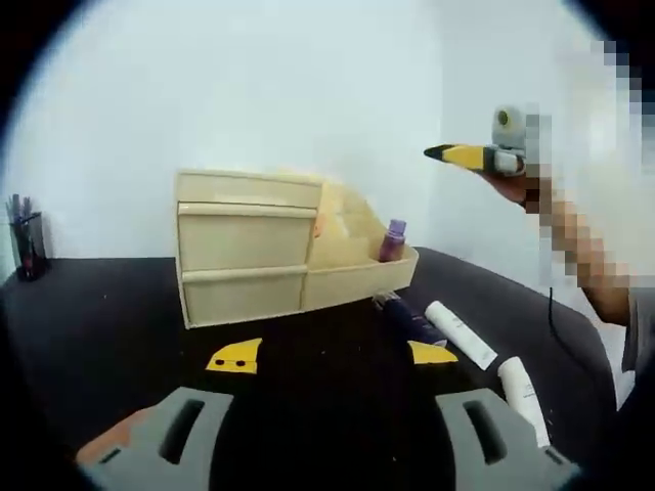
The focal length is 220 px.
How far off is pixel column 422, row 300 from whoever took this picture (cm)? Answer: Approximately 32 cm.
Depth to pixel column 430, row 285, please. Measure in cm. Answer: The depth is 38 cm.
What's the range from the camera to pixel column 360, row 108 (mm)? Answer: 437 mm from the camera.
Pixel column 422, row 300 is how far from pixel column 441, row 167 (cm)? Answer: I get 57 cm.
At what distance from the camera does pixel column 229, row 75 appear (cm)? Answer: Its depth is about 26 cm.
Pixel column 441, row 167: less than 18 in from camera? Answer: no
